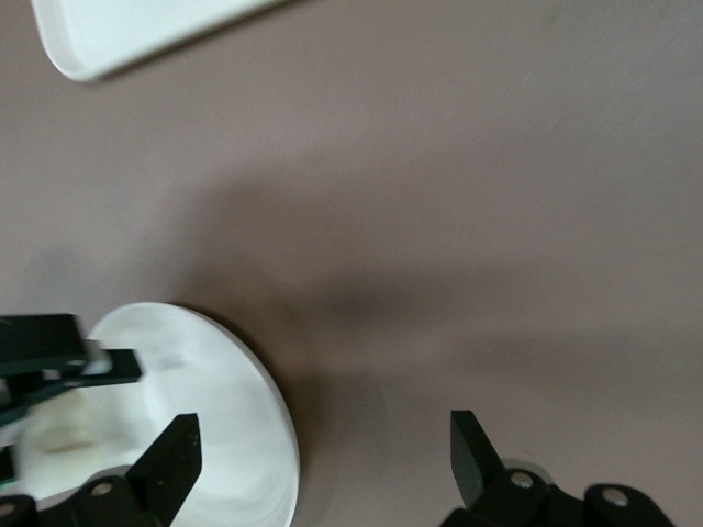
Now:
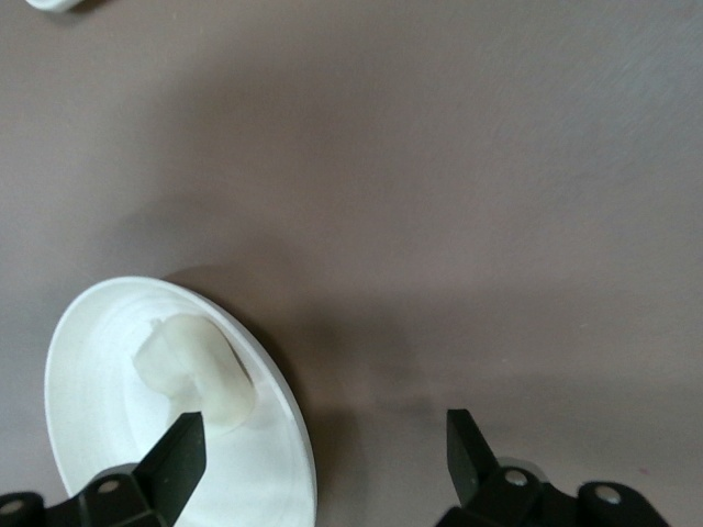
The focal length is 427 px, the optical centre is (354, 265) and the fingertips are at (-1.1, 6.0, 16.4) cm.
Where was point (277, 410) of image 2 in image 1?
[268, 407]
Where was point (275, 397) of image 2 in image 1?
[266, 398]
